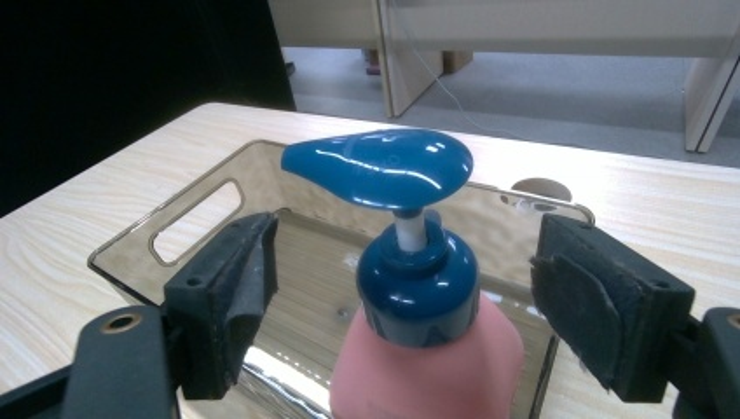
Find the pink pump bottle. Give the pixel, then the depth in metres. (428, 358), 0.11 m
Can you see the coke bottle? Nope
